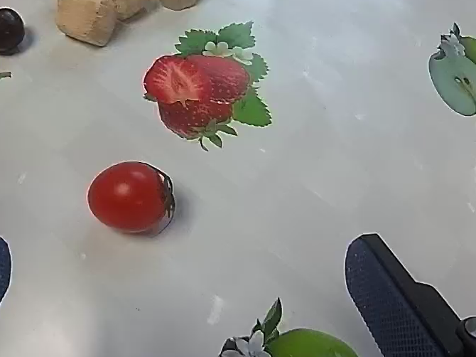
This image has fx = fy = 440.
1. For grasp planning: is the width of the tomato at (130,195) less than 0.05 m?
A. No
B. Yes
B. Yes
2. To be horizontally centred in the wrist-camera photo, does the tomato at (130,195) need to move right or left?
A. right
B. left
A. right
